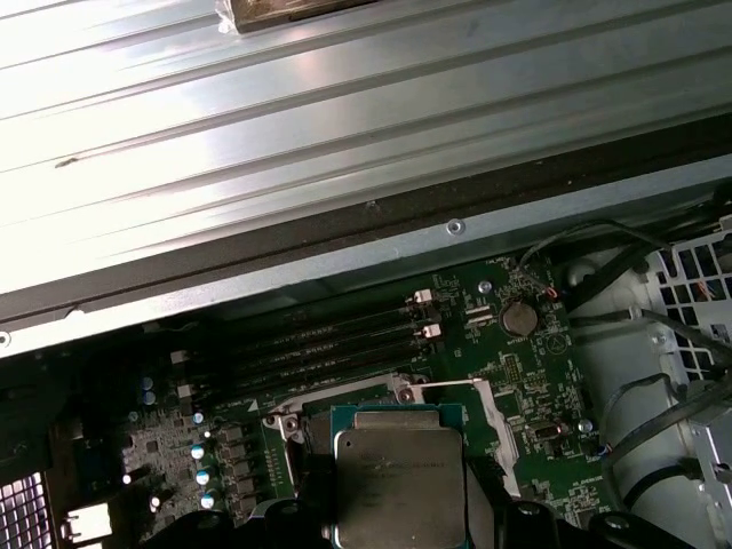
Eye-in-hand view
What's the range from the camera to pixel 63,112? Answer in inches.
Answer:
12.7 in or so.
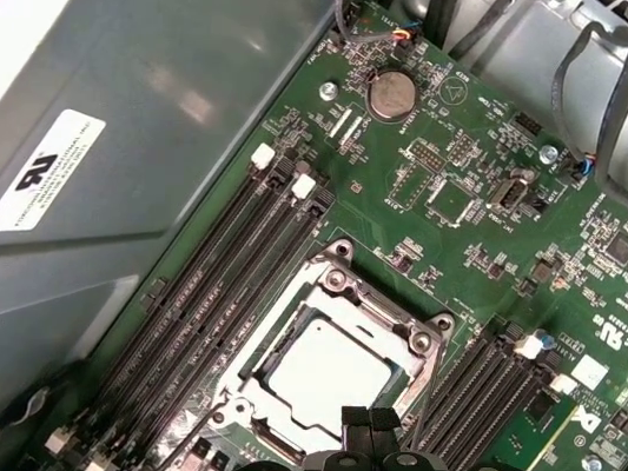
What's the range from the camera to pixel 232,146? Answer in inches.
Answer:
7.9 in or so.
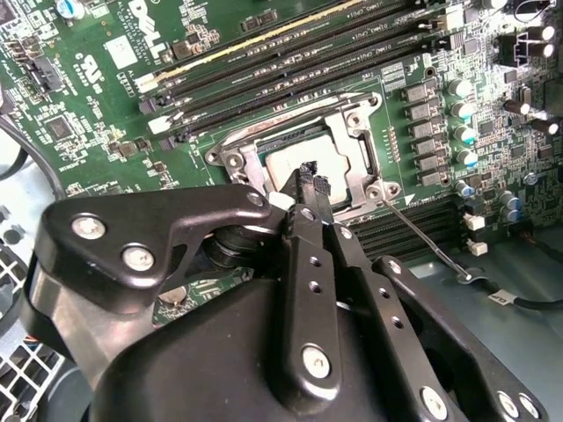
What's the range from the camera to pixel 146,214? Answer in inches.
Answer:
3.3 in or so.
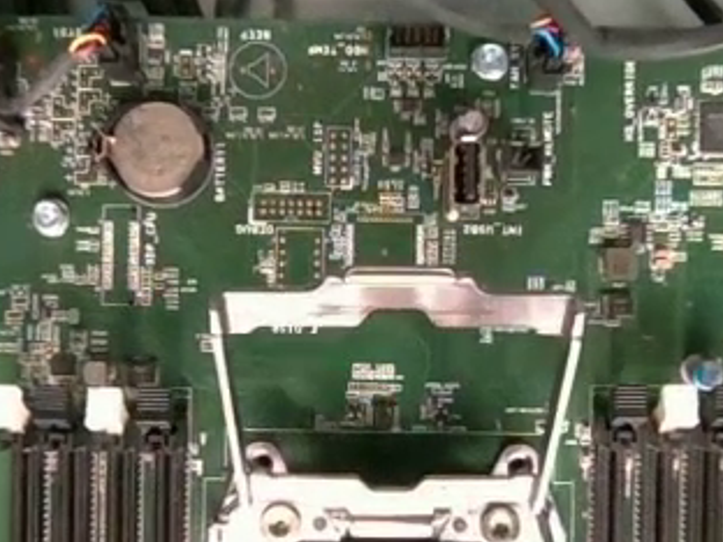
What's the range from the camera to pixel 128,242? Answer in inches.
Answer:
7.9 in or so.
